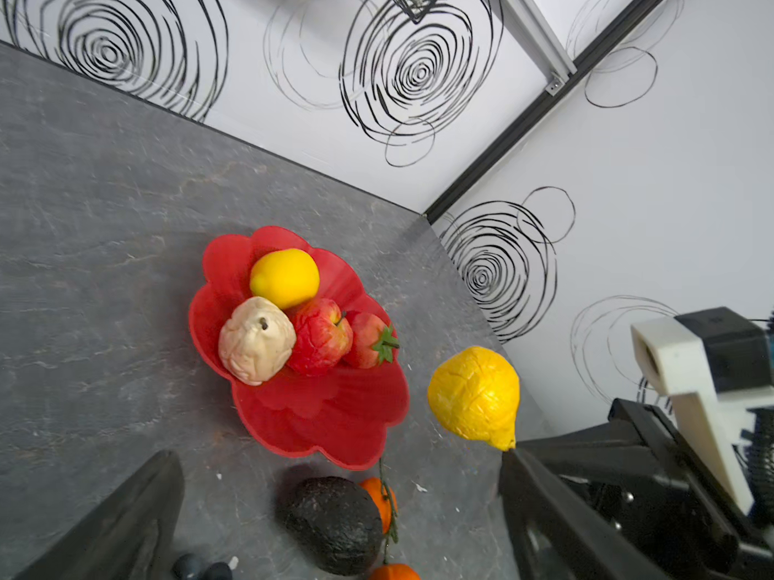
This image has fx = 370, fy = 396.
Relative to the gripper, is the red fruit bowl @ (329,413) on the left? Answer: yes
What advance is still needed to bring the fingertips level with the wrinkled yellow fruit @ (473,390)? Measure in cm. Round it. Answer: 10
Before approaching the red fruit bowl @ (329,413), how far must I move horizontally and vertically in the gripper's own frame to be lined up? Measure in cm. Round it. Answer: 1 to the left; 22 down
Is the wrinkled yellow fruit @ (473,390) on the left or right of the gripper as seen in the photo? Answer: right
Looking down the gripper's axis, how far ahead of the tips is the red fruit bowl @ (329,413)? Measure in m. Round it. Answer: 0.21
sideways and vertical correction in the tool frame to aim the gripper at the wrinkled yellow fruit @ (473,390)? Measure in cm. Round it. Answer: 8 to the right; 8 down
